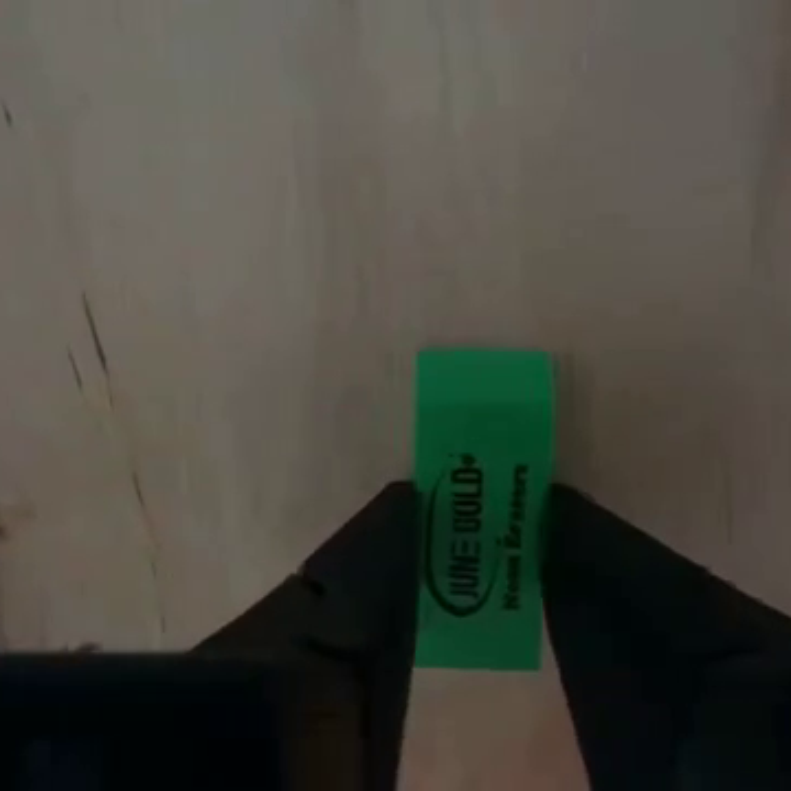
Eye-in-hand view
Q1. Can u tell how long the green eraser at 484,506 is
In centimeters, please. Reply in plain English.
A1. In real life, the green eraser at 484,506 is about 4.4 cm long.

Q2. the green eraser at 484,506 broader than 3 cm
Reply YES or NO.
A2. NO.

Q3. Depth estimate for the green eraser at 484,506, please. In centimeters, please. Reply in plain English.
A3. The green eraser at 484,506 appears at a camera distance of 9.4 cm.

